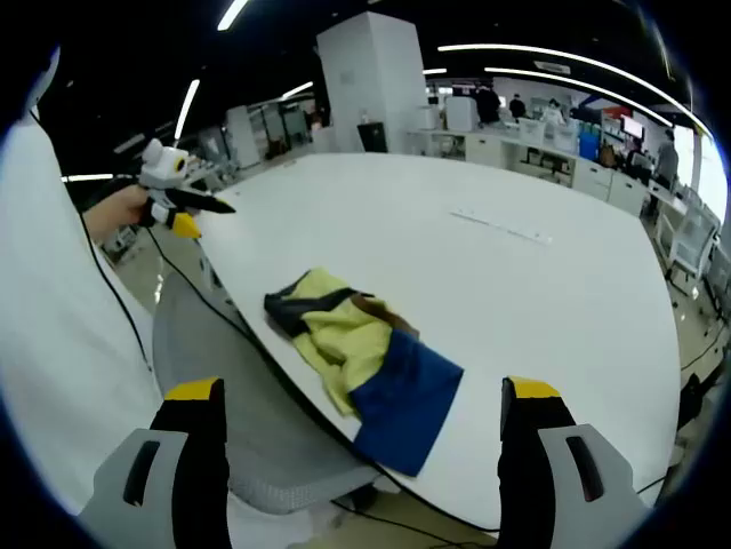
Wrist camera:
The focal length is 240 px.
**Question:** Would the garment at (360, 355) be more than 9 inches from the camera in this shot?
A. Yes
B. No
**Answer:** A.

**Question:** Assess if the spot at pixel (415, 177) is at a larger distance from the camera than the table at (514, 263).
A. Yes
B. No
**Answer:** A.

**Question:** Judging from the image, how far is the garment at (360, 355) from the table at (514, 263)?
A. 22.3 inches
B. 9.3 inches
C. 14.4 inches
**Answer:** C.

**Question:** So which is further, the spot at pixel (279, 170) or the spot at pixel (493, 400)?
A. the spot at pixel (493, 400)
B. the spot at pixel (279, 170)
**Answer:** B.

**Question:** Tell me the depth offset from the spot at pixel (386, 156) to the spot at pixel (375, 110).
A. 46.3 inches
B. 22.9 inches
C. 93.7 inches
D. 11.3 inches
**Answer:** A.

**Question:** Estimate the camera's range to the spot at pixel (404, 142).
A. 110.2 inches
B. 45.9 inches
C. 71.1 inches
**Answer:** A.

